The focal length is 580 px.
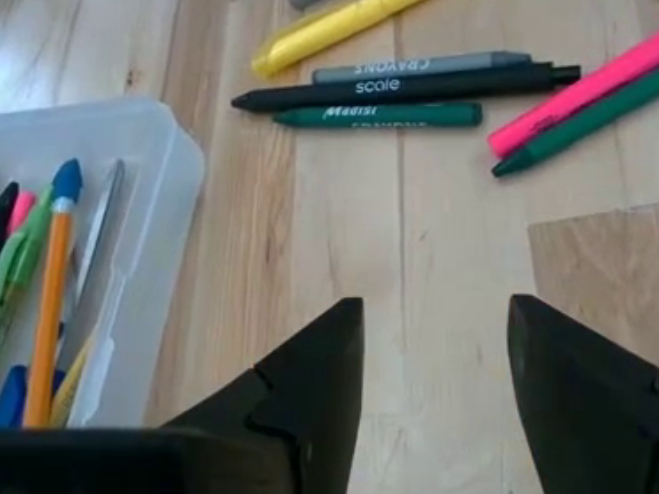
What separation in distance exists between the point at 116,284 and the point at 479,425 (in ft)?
0.41

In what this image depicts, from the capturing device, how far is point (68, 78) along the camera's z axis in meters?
0.33

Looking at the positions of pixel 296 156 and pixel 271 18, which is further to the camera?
pixel 271 18

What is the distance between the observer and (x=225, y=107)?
26.4 cm

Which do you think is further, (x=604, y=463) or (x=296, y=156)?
(x=296, y=156)

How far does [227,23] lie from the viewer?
286 mm

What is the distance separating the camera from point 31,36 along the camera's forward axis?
0.37m

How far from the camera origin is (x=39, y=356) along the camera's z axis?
229 millimetres

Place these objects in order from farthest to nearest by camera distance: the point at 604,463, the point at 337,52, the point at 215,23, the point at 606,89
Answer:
the point at 215,23 > the point at 337,52 > the point at 606,89 > the point at 604,463

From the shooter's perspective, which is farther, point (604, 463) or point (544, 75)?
point (544, 75)

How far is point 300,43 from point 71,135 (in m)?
0.11

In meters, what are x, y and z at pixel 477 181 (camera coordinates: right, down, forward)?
(0.051, -0.023, 0.193)

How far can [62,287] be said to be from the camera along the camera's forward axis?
25.1 cm

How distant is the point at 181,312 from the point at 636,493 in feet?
0.64

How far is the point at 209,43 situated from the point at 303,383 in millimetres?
251

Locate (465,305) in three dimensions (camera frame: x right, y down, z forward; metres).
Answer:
(0.043, 0.019, 0.180)

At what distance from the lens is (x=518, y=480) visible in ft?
0.51

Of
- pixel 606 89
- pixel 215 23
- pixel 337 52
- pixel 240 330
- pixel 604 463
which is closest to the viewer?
pixel 604 463

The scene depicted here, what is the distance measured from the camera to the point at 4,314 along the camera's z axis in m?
0.26

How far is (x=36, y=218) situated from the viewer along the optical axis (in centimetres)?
27.3

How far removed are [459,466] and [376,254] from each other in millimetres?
74

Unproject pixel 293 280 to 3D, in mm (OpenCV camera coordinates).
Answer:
(-13, 12, 214)

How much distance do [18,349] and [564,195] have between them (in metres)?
0.23
